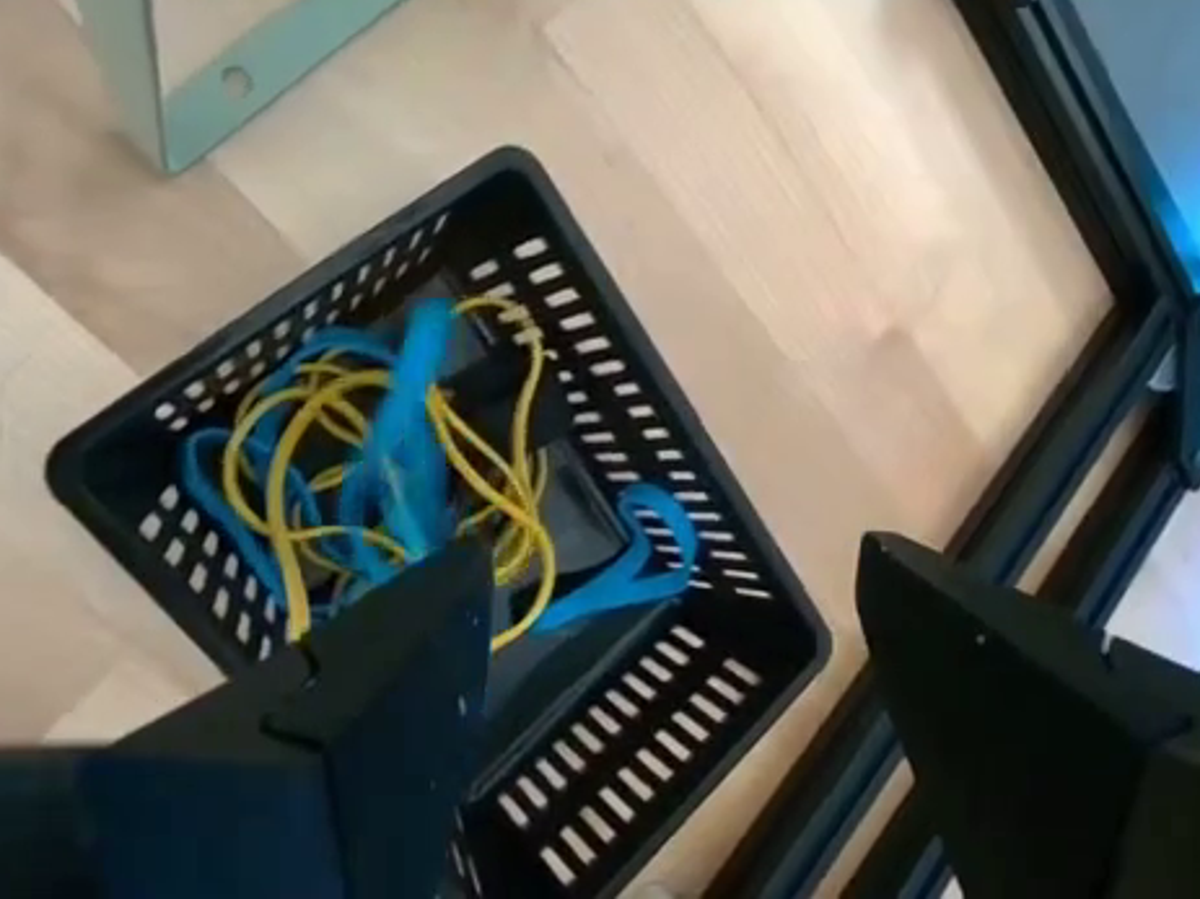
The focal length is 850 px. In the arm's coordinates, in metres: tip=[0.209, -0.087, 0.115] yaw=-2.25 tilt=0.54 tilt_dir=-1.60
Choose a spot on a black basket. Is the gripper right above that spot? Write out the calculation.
Black basket: at (649, 695)
Going straight down, the gripper lands at: (453, 485)
Gap right in the image ≈ 0.057 m
Gap up in the image ≈ -0.063 m
Image right, in the arm's axes = (cos(yaw), sin(yaw)) = (cos(-2.25), sin(-2.25)) = (-0.628, -0.778)
Image up, in the arm's axes = (-sin(yaw), cos(yaw)) = (0.778, -0.628)
Move = gap right × image right + gap up × image up = 0.057 × (-0.628, -0.778) + (-0.063) × (0.778, -0.628) = (-0.085, -0.005) m
New position = tip + move = (0.209, -0.087) + (-0.085, -0.005) = (0.124, -0.092) m
Distance to move = √((-0.085)² + (-0.005)²) = 0.085 m
Lined up (within 0.02 m)? 0.085 ≥ 0.02, so no
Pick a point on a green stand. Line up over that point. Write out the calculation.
Green stand: at (281, 60)
Going straight down, the gripper lands at: (453, 485)
Gap right in the image ≈ -0.038 m
Gap up in the image ≈ 0.106 m
Image right, in the arm's axes = (cos(yaw), sin(yaw)) = (cos(-2.25), sin(-2.25)) = (-0.628, -0.778)
Image up, in the arm's axes = (-sin(yaw), cos(yaw)) = (0.778, -0.628)
Move = gap right × image right + gap up × image up = -0.038 × (-0.628, -0.778) + 0.106 × (0.778, -0.628) = (0.106, -0.037) m
New position = tip + move = (0.209, -0.087) + (0.106, -0.037) = (0.315, -0.124) m
Distance to move = √(0.106² + (-0.037)²) = 0.112 m
Lined up before the move (within 0.02 m)? 0.112 ≥ 0.02, so no
